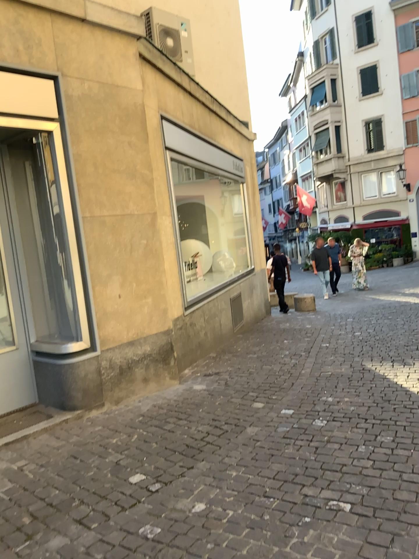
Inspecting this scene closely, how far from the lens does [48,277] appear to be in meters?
4.36

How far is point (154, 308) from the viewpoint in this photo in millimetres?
4660

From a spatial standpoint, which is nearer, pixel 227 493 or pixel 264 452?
pixel 227 493

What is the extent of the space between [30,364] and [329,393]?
271cm

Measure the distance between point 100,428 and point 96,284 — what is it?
1.22m

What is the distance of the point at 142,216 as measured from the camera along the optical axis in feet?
14.9

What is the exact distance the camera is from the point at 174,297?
4.86 m

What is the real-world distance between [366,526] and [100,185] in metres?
3.28

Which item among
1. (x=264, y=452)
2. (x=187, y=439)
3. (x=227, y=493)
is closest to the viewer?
(x=227, y=493)

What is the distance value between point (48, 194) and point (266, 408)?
2.71 m

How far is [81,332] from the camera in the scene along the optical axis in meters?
4.07

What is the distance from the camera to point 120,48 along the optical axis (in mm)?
4418

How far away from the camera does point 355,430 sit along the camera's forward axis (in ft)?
10.8

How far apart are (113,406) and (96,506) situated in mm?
1668

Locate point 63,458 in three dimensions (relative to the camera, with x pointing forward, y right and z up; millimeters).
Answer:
(3170, -987, -1258)

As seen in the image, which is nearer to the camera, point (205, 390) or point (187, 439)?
point (187, 439)

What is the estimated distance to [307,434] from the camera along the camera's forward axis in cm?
330

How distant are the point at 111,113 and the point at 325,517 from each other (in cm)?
365

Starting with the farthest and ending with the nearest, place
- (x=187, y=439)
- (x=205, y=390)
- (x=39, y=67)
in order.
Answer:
(x=205, y=390), (x=39, y=67), (x=187, y=439)

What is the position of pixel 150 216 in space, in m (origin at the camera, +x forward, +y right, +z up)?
(4.64, -0.58, 0.57)

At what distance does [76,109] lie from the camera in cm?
400

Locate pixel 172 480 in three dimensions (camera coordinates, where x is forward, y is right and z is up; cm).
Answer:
(278, -22, -123)
